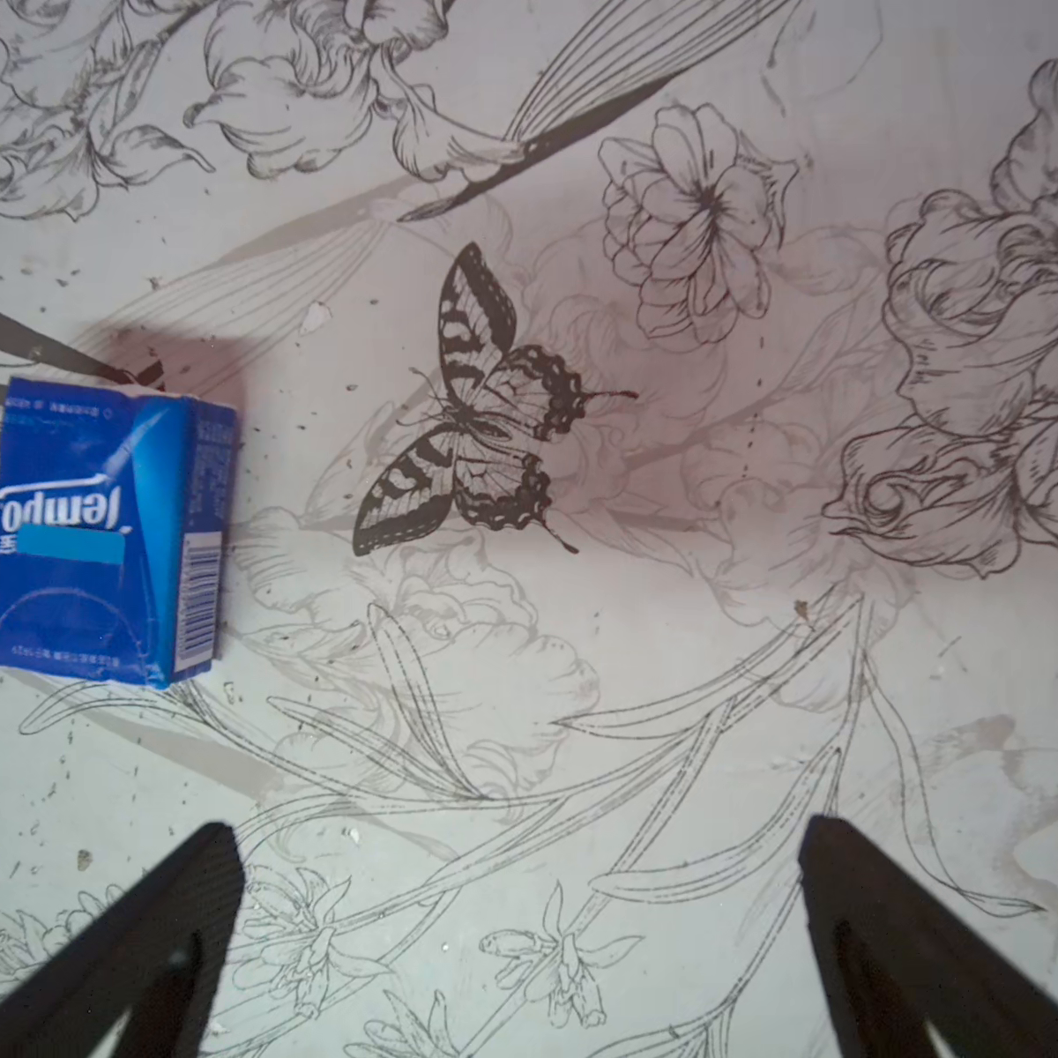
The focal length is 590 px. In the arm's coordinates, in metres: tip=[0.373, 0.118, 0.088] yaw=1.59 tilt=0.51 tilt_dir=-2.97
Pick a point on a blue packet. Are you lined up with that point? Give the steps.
Blue packet: at (115, 460)
Going straight down, the gripper lands at: (547, 715)
Error right in the picture ≈ -0.113 m
Error up in the picture ≈ 0.067 m
Picture right, in the arm's axes = (cos(yaw), sin(yaw)) = (cos(1.59), sin(1.59)) = (-0.019, 1.000)
Picture up, in the arm's axes = (-sin(yaw), cos(yaw)) = (-1.000, -0.019)
Move = error right × picture right + error up × picture up = -0.113 × (-0.019, 1.000) + 0.067 × (-1.000, -0.019) = (-0.065, -0.114) m
Target = tip + move = (0.373, 0.118) + (-0.065, -0.114) = (0.308, 0.004) m
Length of the move = √((-0.065)² + (-0.114)²) = 0.131 m
Lined up (within 0.02 m)? 0.131 ≥ 0.02, so no
